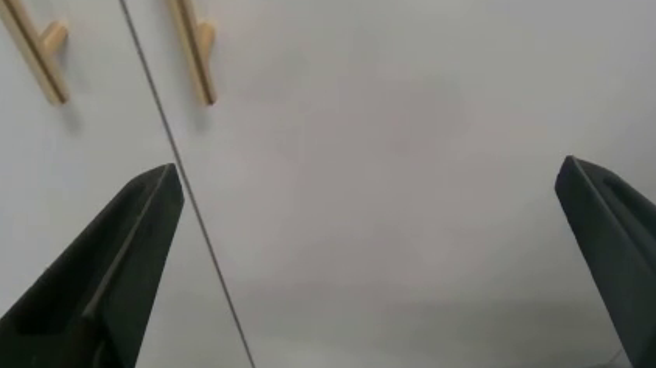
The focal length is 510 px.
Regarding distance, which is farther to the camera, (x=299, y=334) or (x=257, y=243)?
(x=299, y=334)

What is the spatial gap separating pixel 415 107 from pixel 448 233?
0.432 feet

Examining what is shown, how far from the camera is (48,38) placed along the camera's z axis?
264mm

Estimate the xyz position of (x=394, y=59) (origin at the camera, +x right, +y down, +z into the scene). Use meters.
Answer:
(0.036, -0.067, 0.275)

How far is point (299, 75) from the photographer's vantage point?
28.4 cm

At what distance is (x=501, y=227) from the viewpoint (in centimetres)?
38.3

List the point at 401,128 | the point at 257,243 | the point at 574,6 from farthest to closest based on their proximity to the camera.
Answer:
1. the point at 257,243
2. the point at 401,128
3. the point at 574,6

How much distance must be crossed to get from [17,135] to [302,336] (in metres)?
0.340

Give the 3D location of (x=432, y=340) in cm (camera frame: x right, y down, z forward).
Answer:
(11.6, 17.1, 54.3)

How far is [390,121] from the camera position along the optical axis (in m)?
0.308

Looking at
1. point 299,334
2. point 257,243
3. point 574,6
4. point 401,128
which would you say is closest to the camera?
point 574,6

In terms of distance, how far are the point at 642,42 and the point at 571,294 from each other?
0.270 m

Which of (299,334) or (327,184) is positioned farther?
(299,334)

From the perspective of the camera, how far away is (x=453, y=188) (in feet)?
1.154

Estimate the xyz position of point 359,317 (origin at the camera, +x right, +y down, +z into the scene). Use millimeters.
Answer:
(33, 135, 507)

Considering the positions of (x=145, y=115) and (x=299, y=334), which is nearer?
(x=145, y=115)

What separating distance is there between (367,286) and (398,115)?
205mm

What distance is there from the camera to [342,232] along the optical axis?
395 millimetres

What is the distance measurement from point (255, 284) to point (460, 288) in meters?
0.188

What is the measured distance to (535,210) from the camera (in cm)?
36.6

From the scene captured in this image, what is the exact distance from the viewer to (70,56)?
280 mm

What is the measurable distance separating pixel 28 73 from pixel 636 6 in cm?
32.8

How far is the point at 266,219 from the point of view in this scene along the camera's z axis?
38.8 cm
